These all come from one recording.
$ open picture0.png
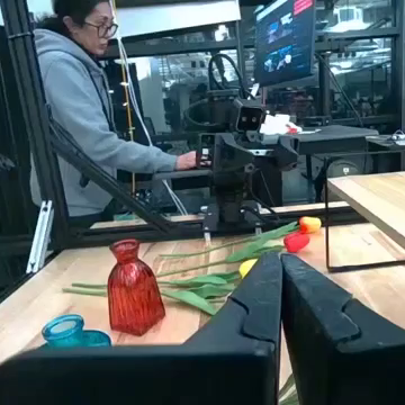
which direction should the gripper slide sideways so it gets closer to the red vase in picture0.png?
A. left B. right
A.
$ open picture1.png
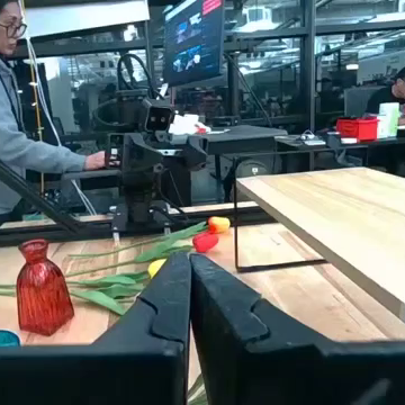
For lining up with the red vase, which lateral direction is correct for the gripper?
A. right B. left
B.
